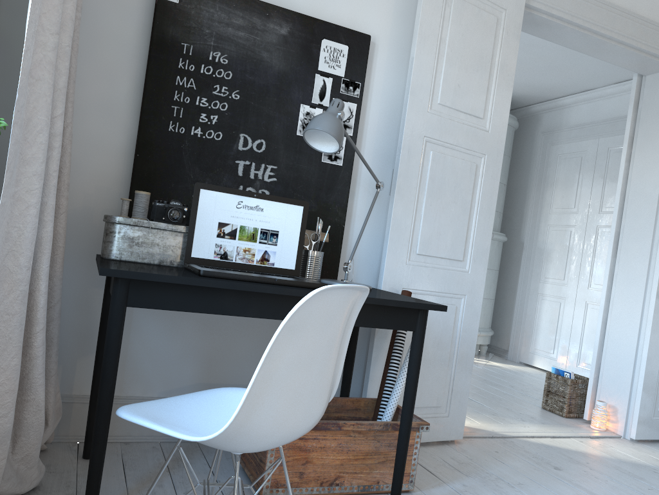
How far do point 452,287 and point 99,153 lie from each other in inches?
68.0

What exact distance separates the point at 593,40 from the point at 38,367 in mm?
3290

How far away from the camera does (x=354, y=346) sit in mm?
2529

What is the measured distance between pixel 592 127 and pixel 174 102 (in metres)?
4.59

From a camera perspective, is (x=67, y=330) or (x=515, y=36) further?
(x=515, y=36)

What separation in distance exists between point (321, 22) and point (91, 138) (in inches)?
43.7

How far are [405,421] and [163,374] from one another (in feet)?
3.45

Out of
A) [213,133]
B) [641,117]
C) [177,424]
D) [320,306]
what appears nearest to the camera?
[320,306]

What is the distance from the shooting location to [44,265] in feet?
5.19

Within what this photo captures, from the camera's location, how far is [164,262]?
204 cm

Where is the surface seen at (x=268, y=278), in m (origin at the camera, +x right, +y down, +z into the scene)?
(-0.20, 0.07, 1.85)

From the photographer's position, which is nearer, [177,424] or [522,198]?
[177,424]

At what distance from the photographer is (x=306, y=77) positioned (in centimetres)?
253

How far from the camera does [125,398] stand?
7.76 ft

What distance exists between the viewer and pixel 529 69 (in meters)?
5.26

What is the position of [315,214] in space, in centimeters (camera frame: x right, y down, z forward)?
(-6, -20, 259)

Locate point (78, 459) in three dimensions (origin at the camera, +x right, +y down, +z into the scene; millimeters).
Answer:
(-928, 747, 2113)

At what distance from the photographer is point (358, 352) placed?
110 inches

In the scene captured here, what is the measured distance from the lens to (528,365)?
5994 mm

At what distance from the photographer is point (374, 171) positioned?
2753 millimetres

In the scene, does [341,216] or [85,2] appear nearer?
[85,2]

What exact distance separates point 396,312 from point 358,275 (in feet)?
2.47

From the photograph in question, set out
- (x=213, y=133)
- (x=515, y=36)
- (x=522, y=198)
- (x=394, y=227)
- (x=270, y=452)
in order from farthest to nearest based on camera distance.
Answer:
(x=522, y=198)
(x=515, y=36)
(x=394, y=227)
(x=213, y=133)
(x=270, y=452)
